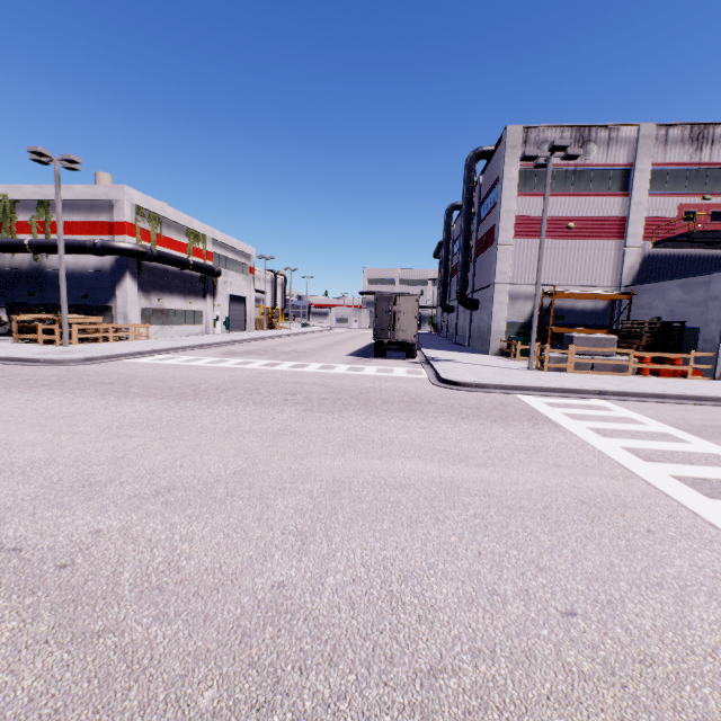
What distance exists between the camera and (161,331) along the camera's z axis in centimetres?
3056

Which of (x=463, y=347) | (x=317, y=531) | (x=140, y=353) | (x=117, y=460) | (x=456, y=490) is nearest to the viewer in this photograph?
(x=317, y=531)

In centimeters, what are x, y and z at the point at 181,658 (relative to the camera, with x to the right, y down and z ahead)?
(-126, 210, 254)

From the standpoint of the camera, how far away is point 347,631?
110 inches

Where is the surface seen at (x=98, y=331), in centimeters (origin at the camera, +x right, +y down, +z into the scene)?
(-1663, -182, 2289)

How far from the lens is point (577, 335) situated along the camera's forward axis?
17.0 meters

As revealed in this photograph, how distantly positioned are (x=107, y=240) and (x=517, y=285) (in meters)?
28.5

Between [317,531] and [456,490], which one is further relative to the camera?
[456,490]

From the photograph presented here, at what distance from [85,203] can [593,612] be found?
114 ft

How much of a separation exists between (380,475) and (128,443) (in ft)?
15.2

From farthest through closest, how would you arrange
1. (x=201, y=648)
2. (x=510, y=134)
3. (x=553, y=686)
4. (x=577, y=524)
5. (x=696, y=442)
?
(x=510, y=134)
(x=696, y=442)
(x=577, y=524)
(x=201, y=648)
(x=553, y=686)

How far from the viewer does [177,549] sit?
12.1 ft

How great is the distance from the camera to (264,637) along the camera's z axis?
2.73 metres

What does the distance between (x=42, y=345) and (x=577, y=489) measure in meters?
25.6

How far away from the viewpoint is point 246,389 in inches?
463

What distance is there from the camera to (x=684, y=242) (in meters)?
22.9

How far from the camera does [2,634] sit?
2.66 metres

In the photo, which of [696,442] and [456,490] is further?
[696,442]

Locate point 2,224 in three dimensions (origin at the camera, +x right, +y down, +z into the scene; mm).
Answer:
(-26820, -10179, 27031)

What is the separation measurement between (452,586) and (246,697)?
1888 mm

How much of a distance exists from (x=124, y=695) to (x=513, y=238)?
88.4 feet

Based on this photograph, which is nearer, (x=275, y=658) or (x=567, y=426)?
(x=275, y=658)

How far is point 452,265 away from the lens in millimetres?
47531
